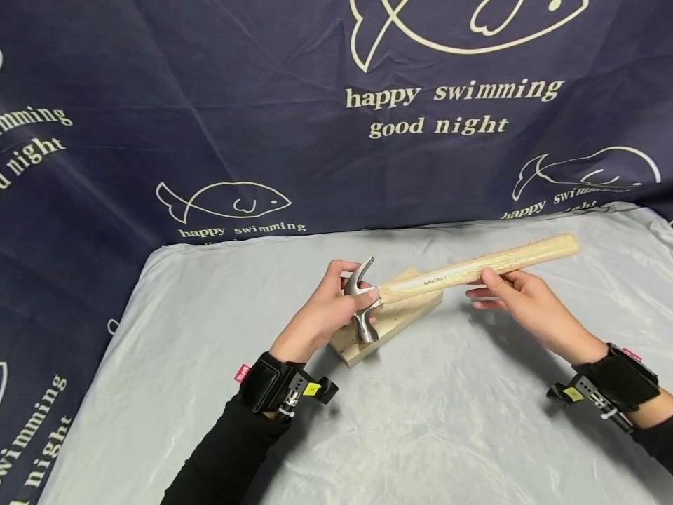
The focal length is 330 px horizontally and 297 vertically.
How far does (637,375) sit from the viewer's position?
301 mm

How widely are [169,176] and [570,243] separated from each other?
0.619 meters

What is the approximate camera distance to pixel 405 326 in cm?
52.7

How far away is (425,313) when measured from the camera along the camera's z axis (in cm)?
53.5

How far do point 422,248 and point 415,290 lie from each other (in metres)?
0.224

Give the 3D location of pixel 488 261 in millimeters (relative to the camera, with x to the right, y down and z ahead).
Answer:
(210, 14, 434)

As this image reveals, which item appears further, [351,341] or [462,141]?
[351,341]

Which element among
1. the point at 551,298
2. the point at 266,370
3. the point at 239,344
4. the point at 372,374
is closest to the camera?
the point at 266,370

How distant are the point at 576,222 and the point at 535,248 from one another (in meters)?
0.295

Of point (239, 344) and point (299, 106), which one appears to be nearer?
point (299, 106)

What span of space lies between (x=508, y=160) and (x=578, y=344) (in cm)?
30.5

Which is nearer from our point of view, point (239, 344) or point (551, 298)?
point (551, 298)

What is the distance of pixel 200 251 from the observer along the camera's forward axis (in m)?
0.719

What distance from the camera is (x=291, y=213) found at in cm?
62.5

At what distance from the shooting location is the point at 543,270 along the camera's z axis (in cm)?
58.5

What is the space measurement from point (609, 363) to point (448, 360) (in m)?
0.215

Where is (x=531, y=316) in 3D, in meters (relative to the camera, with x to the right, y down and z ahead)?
(0.232, 0.084, 0.370)

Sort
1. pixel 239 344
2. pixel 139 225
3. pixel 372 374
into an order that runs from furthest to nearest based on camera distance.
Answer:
pixel 139 225
pixel 239 344
pixel 372 374

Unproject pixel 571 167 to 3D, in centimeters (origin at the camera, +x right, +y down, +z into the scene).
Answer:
(40.7, -16.3, 53.4)

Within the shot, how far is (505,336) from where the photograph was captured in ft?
1.649

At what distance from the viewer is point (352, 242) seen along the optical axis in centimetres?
68.2

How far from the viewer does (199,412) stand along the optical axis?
501 millimetres

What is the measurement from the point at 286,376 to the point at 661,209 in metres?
0.736
